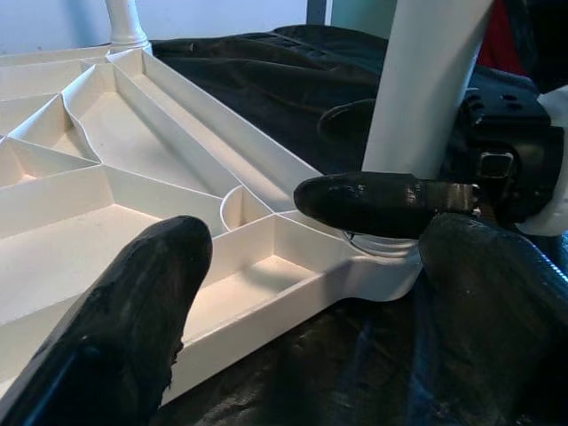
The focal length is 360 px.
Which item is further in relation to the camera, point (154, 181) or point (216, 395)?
point (154, 181)

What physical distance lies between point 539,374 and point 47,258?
0.21 m

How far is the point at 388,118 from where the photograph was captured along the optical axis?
145mm

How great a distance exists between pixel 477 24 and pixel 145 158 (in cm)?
23.0

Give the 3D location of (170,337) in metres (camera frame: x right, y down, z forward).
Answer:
(-0.024, 0.026, 0.074)

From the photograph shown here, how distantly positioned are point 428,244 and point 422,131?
62 millimetres

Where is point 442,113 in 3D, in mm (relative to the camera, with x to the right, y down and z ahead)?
(59, -37, 137)

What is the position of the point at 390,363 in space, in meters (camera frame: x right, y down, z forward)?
(0.043, 0.064, 0.151)

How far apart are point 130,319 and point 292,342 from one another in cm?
10.8

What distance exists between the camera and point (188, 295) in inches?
3.41

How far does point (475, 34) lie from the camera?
11.9cm

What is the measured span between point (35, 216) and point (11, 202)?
1.3 cm

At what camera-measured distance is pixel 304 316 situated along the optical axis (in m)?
0.16

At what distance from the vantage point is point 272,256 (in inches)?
7.46

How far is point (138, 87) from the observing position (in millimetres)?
331

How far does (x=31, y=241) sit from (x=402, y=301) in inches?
7.87

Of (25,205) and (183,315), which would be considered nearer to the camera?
(183,315)

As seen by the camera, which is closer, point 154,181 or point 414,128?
point 414,128

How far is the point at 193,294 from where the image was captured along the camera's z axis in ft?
0.30

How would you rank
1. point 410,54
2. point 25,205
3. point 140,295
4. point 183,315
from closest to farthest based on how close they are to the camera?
point 140,295 < point 183,315 < point 410,54 < point 25,205

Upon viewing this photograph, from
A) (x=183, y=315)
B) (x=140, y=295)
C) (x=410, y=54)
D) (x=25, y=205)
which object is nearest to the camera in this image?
(x=140, y=295)

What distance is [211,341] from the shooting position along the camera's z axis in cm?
12.9

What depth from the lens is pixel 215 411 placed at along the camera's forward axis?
13.4 cm
